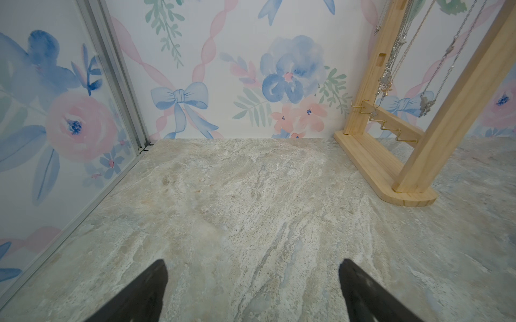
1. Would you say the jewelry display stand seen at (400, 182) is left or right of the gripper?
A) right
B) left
A
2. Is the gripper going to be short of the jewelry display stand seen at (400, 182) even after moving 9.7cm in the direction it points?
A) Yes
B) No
A
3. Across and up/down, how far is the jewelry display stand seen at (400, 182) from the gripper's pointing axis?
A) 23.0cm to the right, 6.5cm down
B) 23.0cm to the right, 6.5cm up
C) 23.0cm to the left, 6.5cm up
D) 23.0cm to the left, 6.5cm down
A
